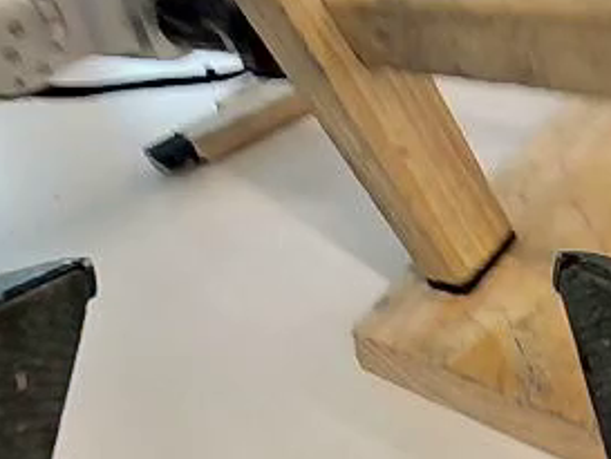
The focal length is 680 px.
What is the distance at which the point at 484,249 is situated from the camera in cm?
25.4

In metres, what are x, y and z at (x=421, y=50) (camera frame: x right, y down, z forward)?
(0.033, -0.051, 0.196)

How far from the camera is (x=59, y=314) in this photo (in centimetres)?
8.9

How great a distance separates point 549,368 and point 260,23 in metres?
0.142

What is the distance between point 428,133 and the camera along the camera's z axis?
9.22 inches

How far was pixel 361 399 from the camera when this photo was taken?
0.836 feet

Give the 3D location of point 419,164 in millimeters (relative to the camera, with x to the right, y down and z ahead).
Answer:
(39, -22, 233)

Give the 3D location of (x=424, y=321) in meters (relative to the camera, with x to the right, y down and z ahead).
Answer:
(0.044, 0.034, 0.249)

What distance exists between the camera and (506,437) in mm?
222

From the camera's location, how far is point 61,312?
9.0cm

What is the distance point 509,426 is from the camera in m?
0.219

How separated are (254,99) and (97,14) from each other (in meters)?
0.148

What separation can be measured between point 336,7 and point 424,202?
0.072m

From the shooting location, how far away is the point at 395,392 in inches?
9.96

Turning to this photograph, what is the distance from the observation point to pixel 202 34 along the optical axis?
311 millimetres
